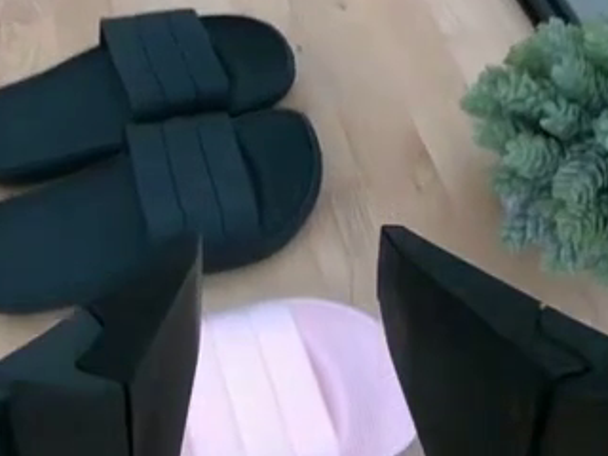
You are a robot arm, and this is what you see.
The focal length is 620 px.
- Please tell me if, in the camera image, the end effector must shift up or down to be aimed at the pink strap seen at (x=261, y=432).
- Down.
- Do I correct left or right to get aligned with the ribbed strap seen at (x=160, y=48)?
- Left.
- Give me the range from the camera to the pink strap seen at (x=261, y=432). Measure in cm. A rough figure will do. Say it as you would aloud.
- Thirty centimetres.
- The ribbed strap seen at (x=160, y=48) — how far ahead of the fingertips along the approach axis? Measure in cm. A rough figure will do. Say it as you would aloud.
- Thirty-one centimetres.
